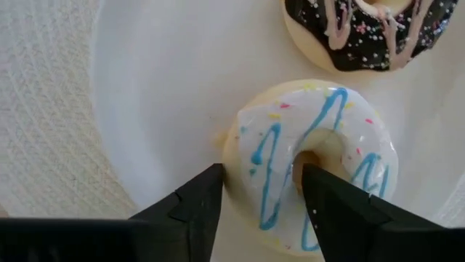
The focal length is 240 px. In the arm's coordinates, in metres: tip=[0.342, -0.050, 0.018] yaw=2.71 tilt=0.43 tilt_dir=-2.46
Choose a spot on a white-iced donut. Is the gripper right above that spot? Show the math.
White-iced donut: at (312, 157)
Going straight down, the gripper lands at: (256, 174)
Gap right in the picture ≈ 0.028 m
Gap up in the picture ≈ 0.007 m
Picture right, in the arm's axes = (cos(yaw), sin(yaw)) = (cos(2.71), sin(2.71)) = (-0.908, 0.418)
Picture up, in the arm's axes = (-sin(yaw), cos(yaw)) = (-0.418, -0.908)
Move = gap right * picture right + gap up * picture up = 0.028 * (-0.908, 0.418) + 0.007 * (-0.418, -0.908) = (-0.028, 0.005) m
Goal = tip + move = (0.342, -0.050) + (-0.028, 0.005) = (0.314, -0.045) m
Distance to move = sqrt((-0.028)^2 + 0.005^2) = 0.028 m
Lined up (within 0.02 m)? 0.028 >= 0.02, so no
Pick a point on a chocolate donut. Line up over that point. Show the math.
Chocolate donut: at (364, 29)
Going straight down, the gripper lands at: (256, 174)
Gap right in the picture ≈ 0.045 m
Gap up in the picture ≈ 0.063 m
Picture right, in the arm's axes = (cos(yaw), sin(yaw)) = (cos(2.71), sin(2.71)) = (-0.908, 0.418)
Picture up, in the arm's axes = (-sin(yaw), cos(yaw)) = (-0.418, -0.908)
Move = gap right * picture right + gap up * picture up = 0.045 * (-0.908, 0.418) + 0.063 * (-0.418, -0.908) = (-0.067, -0.038) m
Goal = tip + move = (0.342, -0.050) + (-0.067, -0.038) = (0.275, -0.088) m
Distance to move = sqrt((-0.067)^2 + (-0.038)^2) = 0.077 m
Lined up before the move (within 0.02 m)? 0.077 >= 0.02, so no
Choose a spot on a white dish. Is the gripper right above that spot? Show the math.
White dish: at (160, 109)
Going straight down, the gripper lands at: (256, 174)
Gap right in the picture ≈ -0.043 m
Gap up in the picture ≈ 0.030 m
Picture right, in the arm's axes = (cos(yaw), sin(yaw)) = (cos(2.71), sin(2.71)) = (-0.908, 0.418)
Picture up, in the arm's axes = (-sin(yaw), cos(yaw)) = (-0.418, -0.908)
Move = gap right * picture right + gap up * picture up = -0.043 * (-0.908, 0.418) + 0.030 * (-0.418, -0.908) = (0.027, -0.045) m
Goal = tip + move = (0.342, -0.050) + (0.027, -0.045) = (0.369, -0.095) m
Distance to move = sqrt(0.027^2 + (-0.045)^2) = 0.052 m
Lined up (within 0.02 m)? 0.052 >= 0.02, so no
